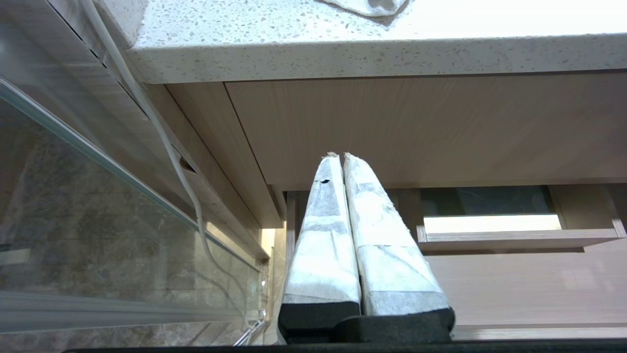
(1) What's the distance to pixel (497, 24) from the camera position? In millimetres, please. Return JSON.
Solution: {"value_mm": 238}
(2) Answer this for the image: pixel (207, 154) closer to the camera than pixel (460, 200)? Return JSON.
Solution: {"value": true}
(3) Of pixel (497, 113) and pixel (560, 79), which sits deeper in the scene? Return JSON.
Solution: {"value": "pixel (497, 113)"}
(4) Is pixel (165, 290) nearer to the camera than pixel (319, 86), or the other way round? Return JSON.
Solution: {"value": "pixel (319, 86)"}
